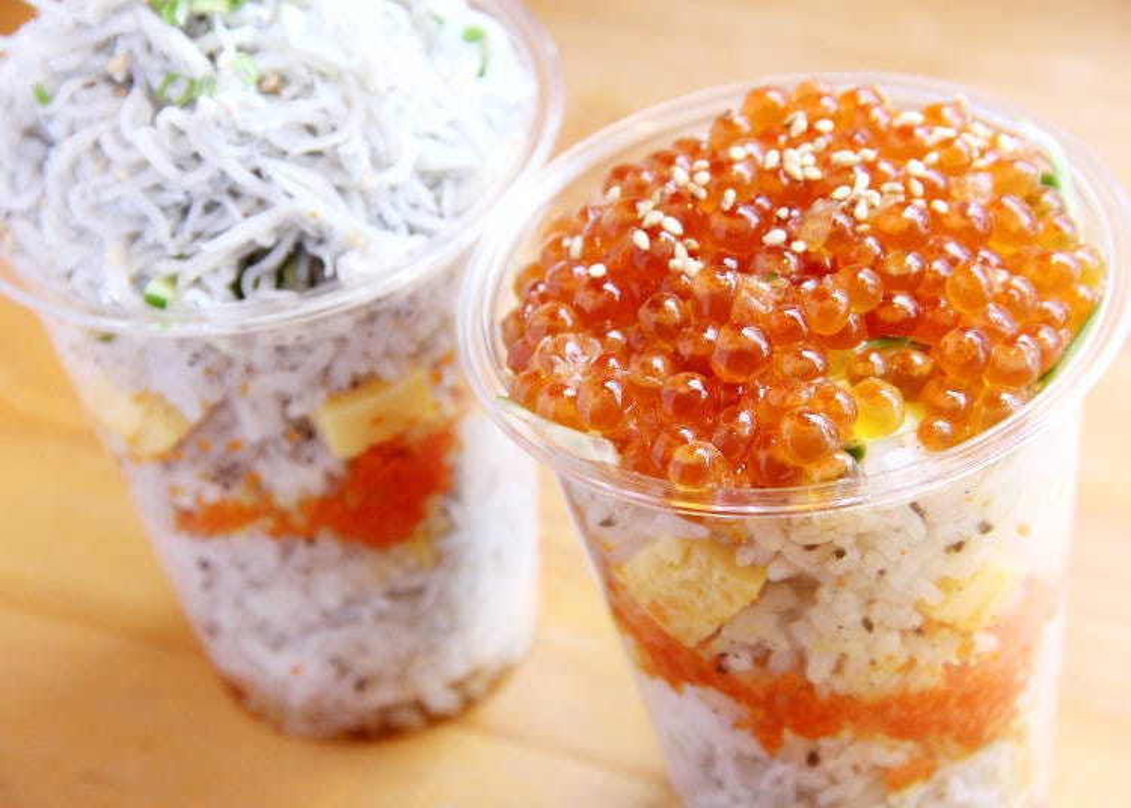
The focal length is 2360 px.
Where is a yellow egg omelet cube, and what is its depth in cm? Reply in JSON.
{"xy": [689, 585], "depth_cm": 33.3}
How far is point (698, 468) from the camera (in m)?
0.315
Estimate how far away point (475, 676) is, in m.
0.432
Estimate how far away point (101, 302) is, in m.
0.371
